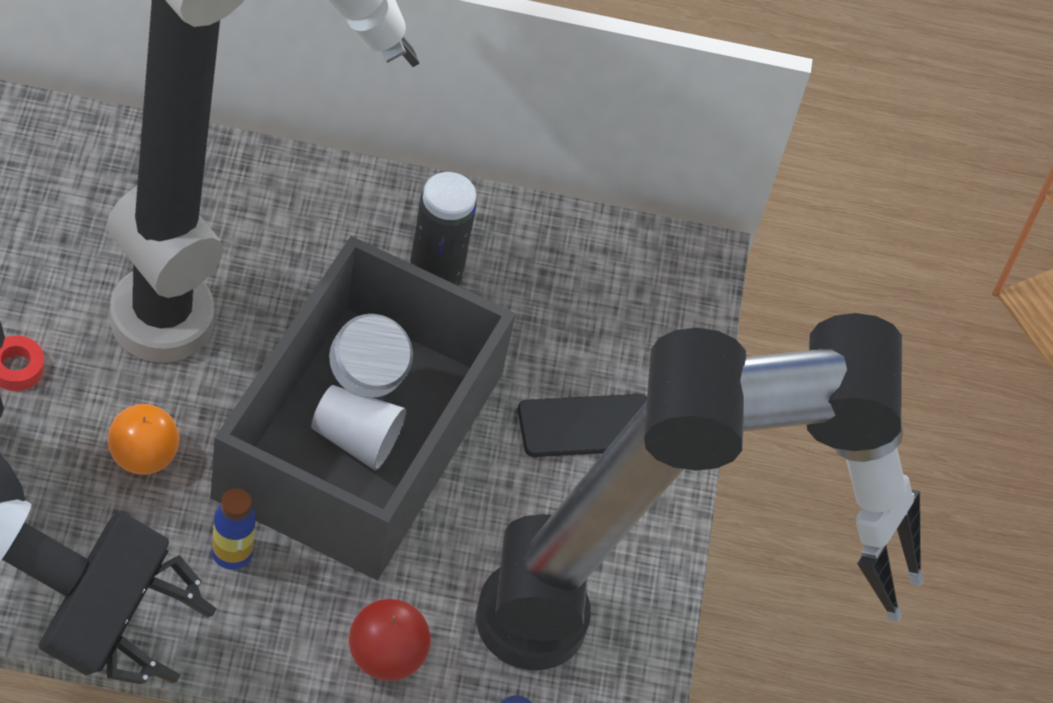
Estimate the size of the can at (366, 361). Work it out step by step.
Real size ≈ 9.0 cm
Edges: (346, 389), (395, 322)
Apparent size = sqrt((395 - 346)^2 + (389 - 322)^2) = 83 px
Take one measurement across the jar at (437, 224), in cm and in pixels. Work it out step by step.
Real size ≈ 6.0 cm
Edges: (416, 221), (470, 231)
Apparent size = sqrt((470 - 416)^2 + (231 - 221)^2) = 55 px
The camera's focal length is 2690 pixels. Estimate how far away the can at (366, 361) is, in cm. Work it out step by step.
Depth = focal length * real size / apparent size = 2690 * 9.0 / 83 = 291.7 cm
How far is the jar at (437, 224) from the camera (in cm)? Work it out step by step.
Depth = focal length * real size / apparent size = 2690 * 6.0 / 55 = 293.5 cm
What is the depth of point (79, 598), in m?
2.559
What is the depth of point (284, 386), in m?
2.878
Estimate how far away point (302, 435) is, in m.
2.895
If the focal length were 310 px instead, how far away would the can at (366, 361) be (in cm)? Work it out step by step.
Depth = focal length * real size / apparent size = 310 * 9.0 / 83 = 33.6 cm
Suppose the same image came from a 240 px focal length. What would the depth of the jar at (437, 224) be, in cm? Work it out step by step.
Depth = focal length * real size / apparent size = 240 * 6.0 / 55 = 26.2 cm
